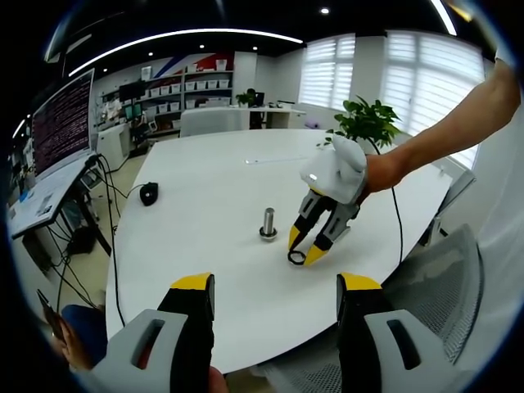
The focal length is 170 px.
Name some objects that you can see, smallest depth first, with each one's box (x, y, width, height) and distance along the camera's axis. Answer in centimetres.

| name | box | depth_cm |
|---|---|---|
| black computer mouse | [140, 182, 19, 24] | 40.1 |
| green potted plant | [317, 96, 83, 51] | 81.8 |
| green potted plant | [236, 93, 19, 14] | 276.8 |
| white storage bin | [145, 106, 11, 15] | 315.3 |
| white storage bin | [216, 59, 11, 11] | 338.7 |
| white storage bin | [169, 102, 11, 9] | 340.8 |

